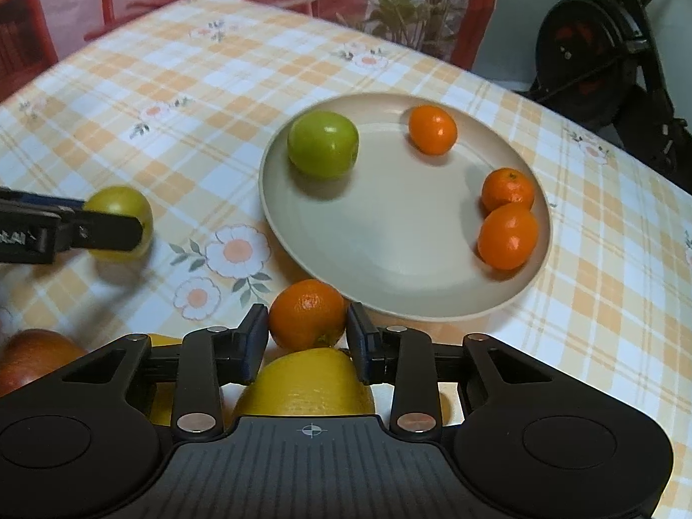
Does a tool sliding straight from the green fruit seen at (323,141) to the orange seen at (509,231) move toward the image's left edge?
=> No.
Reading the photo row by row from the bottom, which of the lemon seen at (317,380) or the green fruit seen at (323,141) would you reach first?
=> The lemon.
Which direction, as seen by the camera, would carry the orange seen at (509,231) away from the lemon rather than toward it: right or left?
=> Right.
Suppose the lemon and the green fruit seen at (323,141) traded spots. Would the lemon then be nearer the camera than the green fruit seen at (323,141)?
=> No.
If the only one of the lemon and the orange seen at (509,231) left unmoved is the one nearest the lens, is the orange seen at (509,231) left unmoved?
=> No.
